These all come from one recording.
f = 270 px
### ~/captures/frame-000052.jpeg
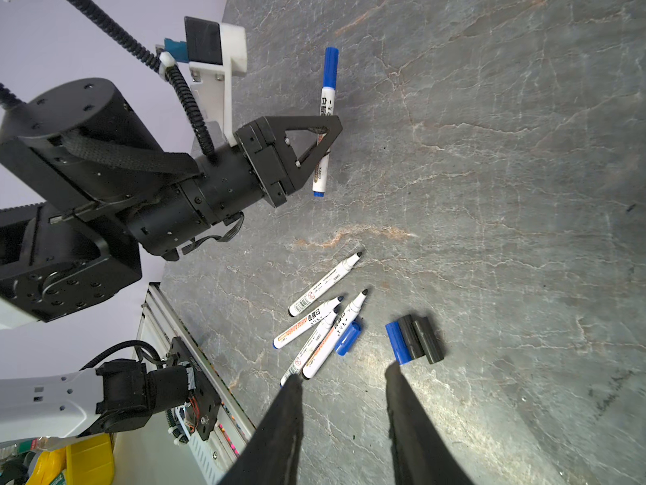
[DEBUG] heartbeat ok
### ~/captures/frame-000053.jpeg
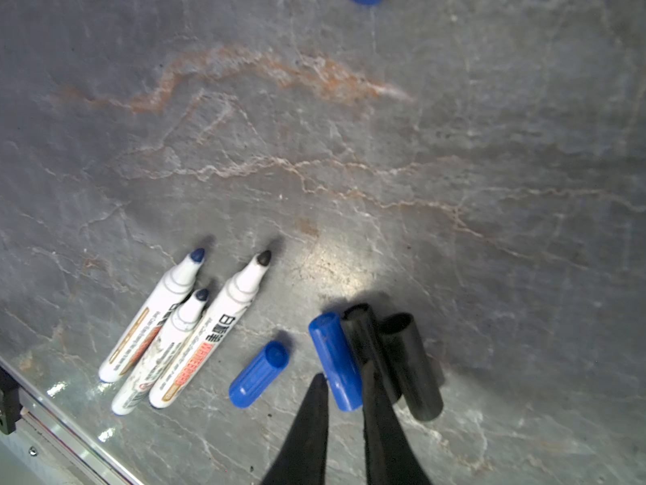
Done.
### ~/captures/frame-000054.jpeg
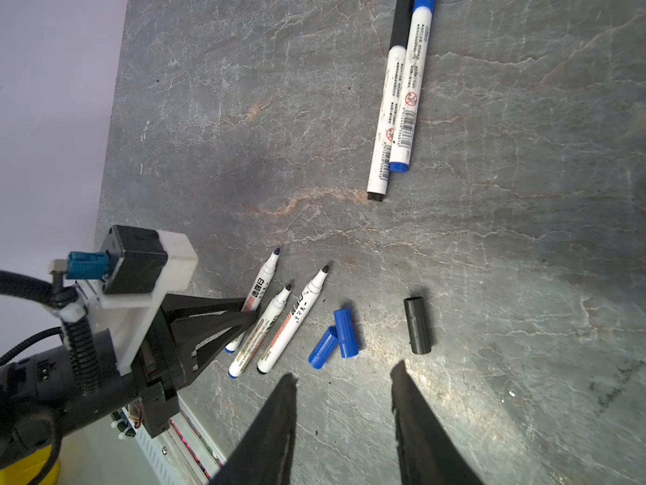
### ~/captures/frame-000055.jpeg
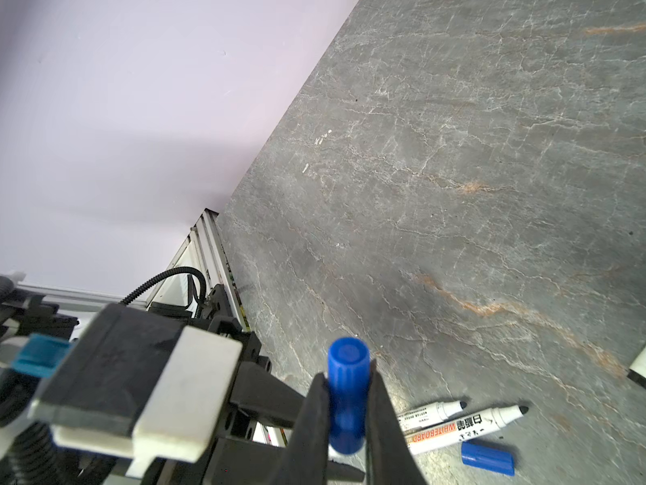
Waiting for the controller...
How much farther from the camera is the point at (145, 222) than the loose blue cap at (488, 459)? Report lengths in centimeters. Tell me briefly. 43.0 centimeters, approximately.
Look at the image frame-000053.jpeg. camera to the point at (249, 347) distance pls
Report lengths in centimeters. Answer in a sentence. That's 14.0 centimeters.
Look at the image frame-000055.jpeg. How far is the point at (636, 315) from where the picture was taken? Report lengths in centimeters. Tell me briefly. Around 16.7 centimeters.
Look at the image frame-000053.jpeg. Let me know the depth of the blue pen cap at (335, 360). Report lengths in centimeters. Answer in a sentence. I'd estimate 10.5 centimeters.
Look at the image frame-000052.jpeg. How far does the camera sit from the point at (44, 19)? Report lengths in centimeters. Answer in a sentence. I'd say 49.6 centimeters.
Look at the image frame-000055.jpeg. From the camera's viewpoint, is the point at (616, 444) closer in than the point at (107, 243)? yes
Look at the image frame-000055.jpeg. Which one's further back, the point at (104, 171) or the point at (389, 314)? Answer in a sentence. I'd go with the point at (104, 171).
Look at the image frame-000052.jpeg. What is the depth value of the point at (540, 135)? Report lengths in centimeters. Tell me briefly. Roughly 18.8 centimeters from the viewpoint.
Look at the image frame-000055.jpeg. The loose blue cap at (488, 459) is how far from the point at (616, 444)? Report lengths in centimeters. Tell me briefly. Roughly 7.8 centimeters in a straight line.
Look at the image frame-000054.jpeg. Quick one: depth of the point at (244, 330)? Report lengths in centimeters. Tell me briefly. Close to 28.3 centimeters.
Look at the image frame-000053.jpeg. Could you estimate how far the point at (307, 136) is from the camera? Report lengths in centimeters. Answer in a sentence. The depth is 9.7 centimeters.
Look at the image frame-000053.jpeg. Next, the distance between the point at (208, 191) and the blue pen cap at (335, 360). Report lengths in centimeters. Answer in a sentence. That's roughly 8.5 centimeters.
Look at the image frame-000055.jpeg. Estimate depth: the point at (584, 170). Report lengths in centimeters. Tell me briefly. Around 20.5 centimeters.
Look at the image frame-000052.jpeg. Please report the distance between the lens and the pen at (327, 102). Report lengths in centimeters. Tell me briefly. Maybe 26.8 centimeters.
